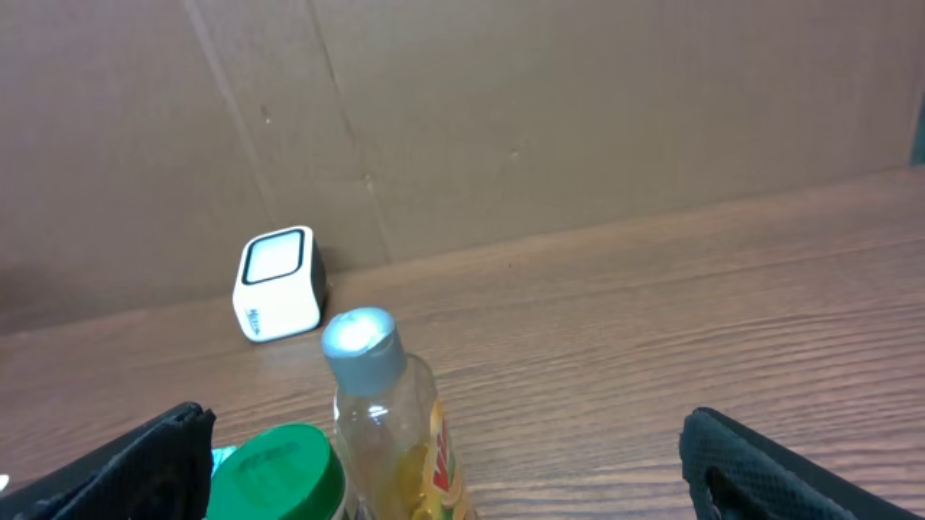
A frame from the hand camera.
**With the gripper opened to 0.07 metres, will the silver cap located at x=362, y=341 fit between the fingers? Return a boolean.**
true

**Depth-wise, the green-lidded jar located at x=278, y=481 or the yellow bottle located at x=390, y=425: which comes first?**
the yellow bottle

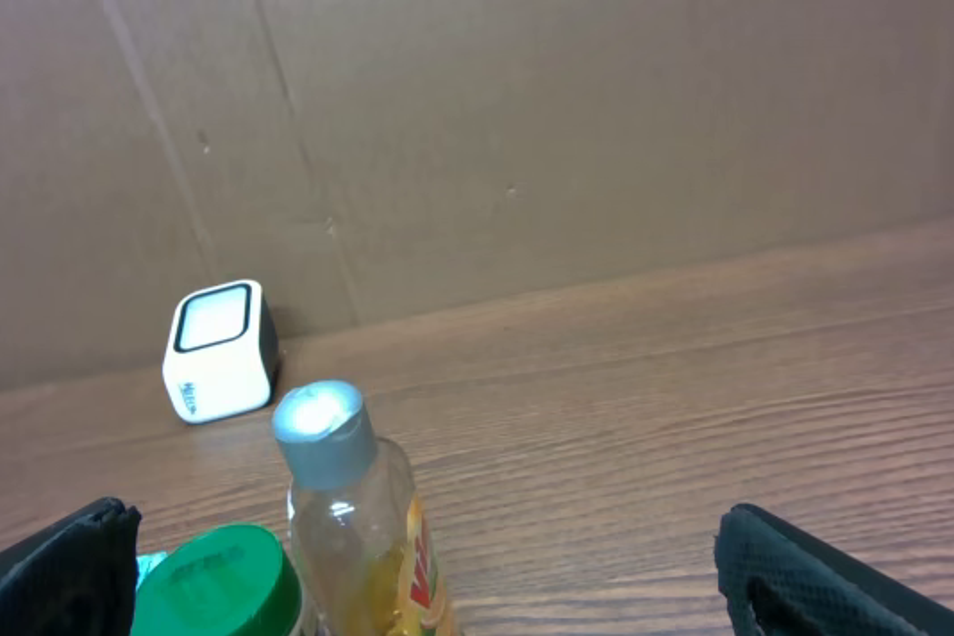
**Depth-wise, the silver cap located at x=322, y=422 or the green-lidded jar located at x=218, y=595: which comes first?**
the silver cap

